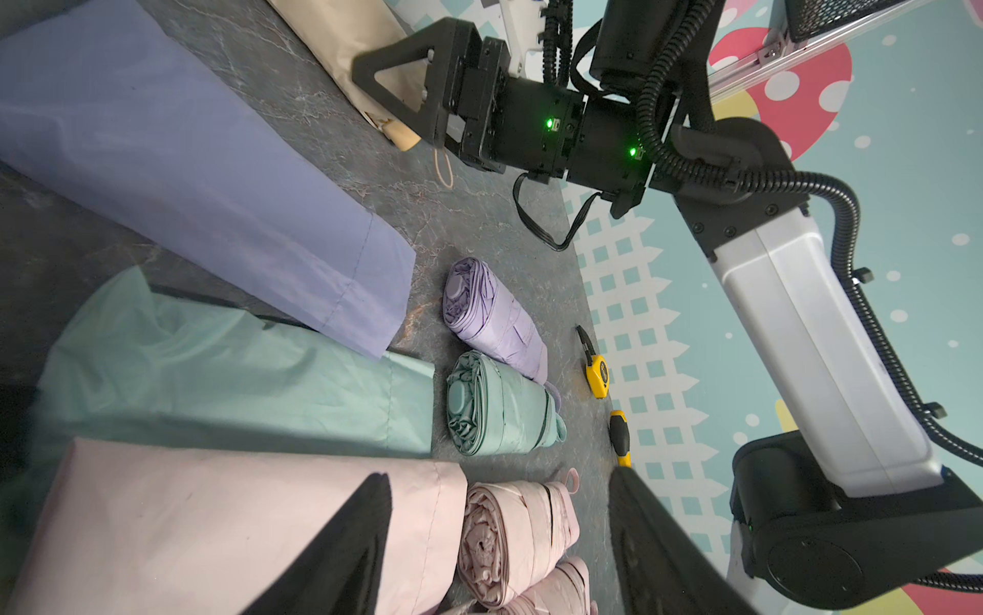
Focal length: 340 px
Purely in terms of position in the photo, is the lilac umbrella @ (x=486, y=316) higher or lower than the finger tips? higher
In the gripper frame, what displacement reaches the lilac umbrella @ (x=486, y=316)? 8 millimetres to the left, 55 millimetres down, 190 millimetres forward
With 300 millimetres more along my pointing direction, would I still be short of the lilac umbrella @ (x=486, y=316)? no
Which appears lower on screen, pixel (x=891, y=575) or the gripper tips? pixel (x=891, y=575)
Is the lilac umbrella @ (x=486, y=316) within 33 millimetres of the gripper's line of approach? no
